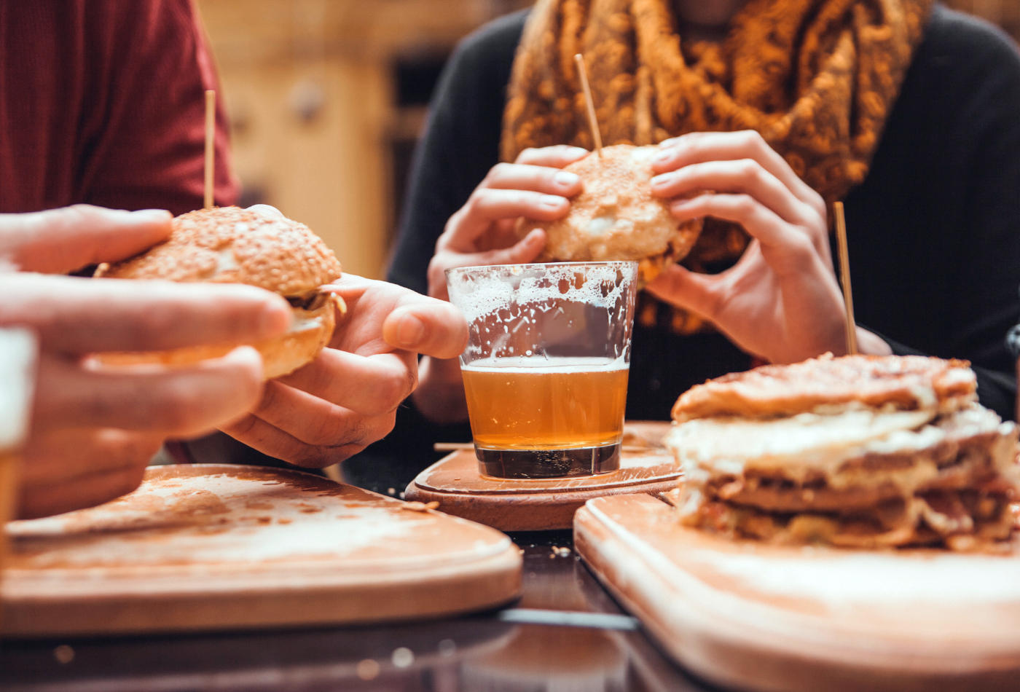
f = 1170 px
distant one of the toasted bun @ (833, 386), the wooden skewer @ (844, 280): wooden skewer
the wooden skewer @ (844, 280)_width (centimetres): 0.3
width of the glass of beer @ (547, 364) in scene (centimetres): 7.7
estimated 3D distance, the toasted bun @ (833, 386) to the sesame seed bun @ (247, 264) (centimetres): 22.6
approx. length of the toasted bun @ (833, 386) (centimetres): 11.1
